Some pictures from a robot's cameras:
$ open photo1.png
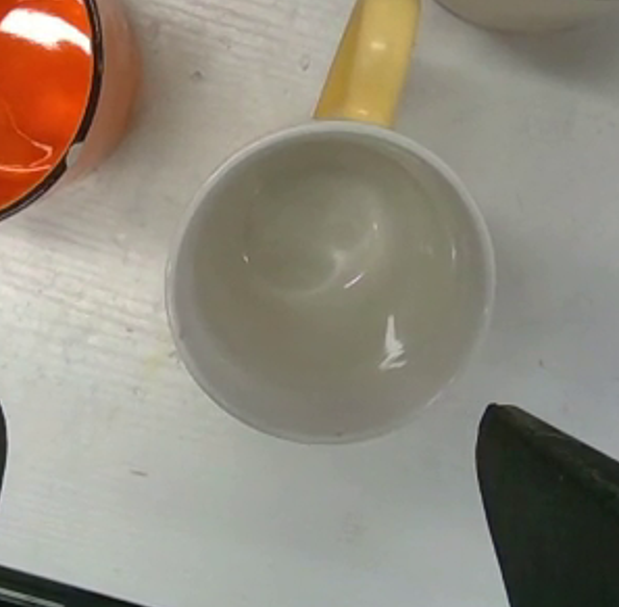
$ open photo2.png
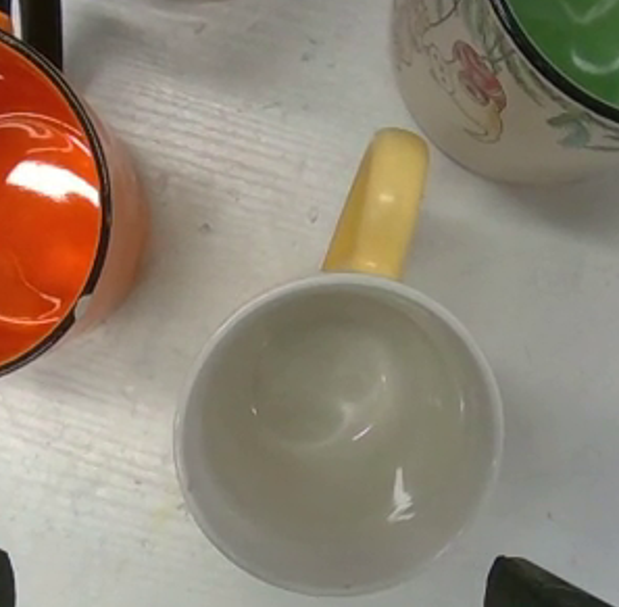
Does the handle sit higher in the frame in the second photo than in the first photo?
no
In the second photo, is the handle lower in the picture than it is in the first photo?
yes
